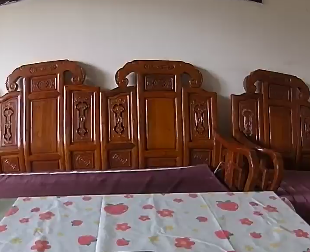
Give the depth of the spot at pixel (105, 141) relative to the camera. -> approx. 1.56 m
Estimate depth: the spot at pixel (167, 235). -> approx. 0.68 m
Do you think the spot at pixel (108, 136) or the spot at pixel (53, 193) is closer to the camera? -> the spot at pixel (53, 193)
